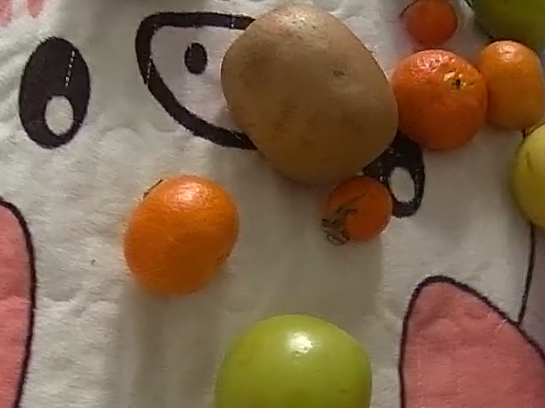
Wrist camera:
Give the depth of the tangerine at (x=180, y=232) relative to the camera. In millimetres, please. I'd estimate 206 millimetres.
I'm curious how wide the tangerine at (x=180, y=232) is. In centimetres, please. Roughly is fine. Looks like 3 centimetres.
